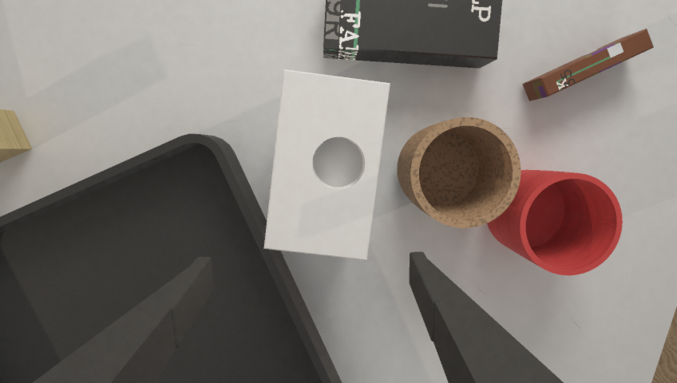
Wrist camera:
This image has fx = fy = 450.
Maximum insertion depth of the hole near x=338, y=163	12 mm
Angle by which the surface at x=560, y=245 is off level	89°
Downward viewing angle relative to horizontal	84°
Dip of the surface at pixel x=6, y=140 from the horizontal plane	90°
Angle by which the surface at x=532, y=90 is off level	90°
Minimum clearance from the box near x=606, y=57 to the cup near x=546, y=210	39 mm
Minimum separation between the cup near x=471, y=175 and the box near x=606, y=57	37 mm
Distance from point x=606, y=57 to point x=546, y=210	87 mm
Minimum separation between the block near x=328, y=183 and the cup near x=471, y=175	19 mm
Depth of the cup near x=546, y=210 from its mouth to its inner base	46 mm
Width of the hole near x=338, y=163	21 mm
